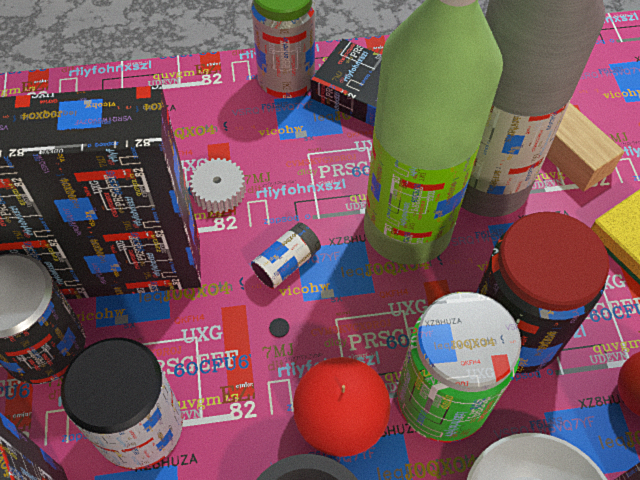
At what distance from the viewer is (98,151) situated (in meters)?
0.53

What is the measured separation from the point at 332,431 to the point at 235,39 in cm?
143.5

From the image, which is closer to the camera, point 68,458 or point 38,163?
point 38,163

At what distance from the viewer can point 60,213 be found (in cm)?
58.6

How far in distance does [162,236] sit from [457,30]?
29.0 centimetres

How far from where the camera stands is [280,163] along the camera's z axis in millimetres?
791

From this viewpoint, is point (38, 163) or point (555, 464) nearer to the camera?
point (38, 163)

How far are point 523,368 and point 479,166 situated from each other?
187mm

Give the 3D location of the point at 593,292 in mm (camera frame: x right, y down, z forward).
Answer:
(203, 39, 561)

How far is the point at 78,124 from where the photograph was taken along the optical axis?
537 millimetres

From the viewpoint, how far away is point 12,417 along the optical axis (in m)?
0.65

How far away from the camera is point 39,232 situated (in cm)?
60.6

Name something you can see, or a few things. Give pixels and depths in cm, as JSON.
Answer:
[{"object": "jar", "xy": [546, 281], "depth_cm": 56.5}, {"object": "can", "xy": [35, 322], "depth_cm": 58.2}]

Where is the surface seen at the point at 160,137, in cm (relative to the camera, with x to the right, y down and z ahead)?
(-11.2, -7.2, 53.1)

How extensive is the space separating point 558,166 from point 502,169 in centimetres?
12.8

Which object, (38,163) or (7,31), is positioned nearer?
(38,163)

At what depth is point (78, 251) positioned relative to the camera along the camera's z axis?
0.64 metres

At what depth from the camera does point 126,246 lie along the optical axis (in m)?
0.64
